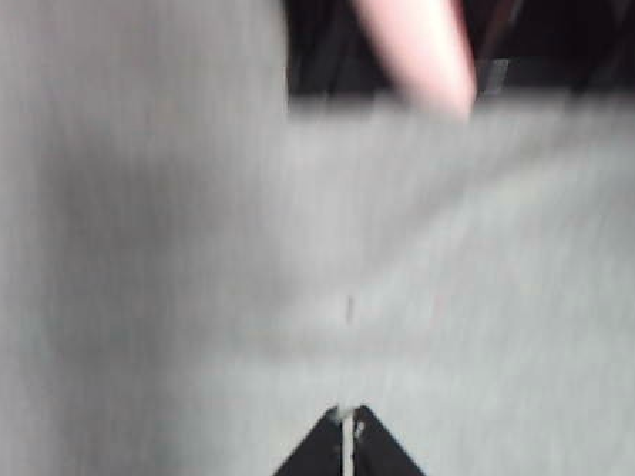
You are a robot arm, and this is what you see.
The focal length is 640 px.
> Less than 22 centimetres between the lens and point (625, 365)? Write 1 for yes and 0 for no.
0
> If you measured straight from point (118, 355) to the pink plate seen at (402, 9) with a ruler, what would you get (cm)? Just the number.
16.9
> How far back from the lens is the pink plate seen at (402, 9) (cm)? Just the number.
21.5
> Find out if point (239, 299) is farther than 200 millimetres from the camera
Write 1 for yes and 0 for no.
1
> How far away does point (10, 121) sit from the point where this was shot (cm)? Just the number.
27.7
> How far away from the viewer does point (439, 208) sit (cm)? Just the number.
31.9
